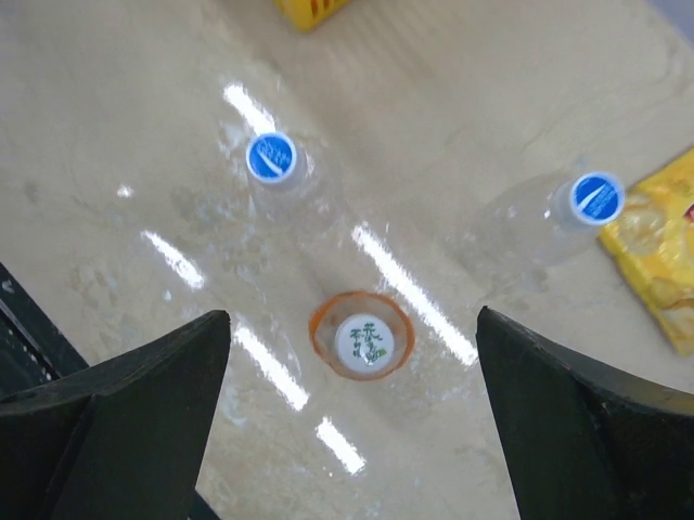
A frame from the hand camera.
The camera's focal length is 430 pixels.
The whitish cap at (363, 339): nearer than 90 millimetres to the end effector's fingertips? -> yes
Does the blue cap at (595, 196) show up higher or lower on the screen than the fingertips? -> higher
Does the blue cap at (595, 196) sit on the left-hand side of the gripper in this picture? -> no
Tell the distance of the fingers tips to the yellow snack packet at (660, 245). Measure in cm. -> 40.3 centimetres
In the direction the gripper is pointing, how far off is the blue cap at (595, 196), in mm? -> 98 millimetres
